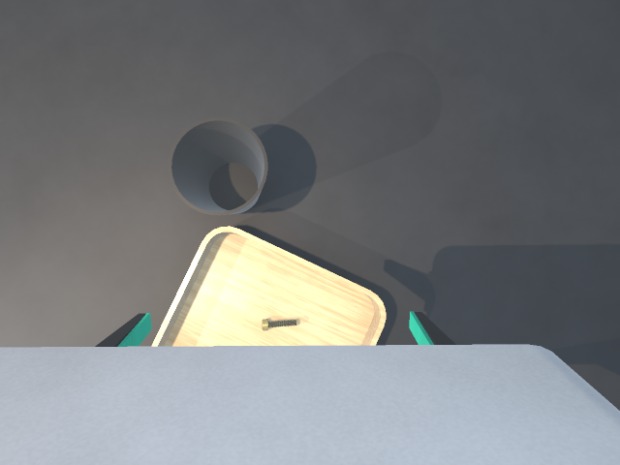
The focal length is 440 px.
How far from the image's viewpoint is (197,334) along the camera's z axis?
479 millimetres

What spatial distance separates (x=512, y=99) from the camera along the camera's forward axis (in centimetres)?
51.8

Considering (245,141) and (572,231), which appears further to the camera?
(572,231)

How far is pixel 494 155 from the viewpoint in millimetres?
512

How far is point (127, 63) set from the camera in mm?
496

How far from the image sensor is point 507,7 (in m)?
0.524

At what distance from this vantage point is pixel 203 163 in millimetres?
452

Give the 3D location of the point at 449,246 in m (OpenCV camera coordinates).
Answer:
(0.157, 0.016, 0.503)

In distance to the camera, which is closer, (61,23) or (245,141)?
(245,141)

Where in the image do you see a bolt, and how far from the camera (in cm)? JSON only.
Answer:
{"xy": [277, 324], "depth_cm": 47.6}

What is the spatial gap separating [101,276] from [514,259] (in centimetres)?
46.4

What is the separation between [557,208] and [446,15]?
0.260 m

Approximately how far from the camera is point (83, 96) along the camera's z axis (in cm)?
49.1

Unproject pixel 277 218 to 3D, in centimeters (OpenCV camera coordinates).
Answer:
(-3.7, -1.6, 49.5)

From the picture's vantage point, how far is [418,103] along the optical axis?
51.1 centimetres

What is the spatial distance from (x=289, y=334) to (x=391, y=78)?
1.030ft

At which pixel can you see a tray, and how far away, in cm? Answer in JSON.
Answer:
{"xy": [269, 291], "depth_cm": 48.6}

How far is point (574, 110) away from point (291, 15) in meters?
0.348
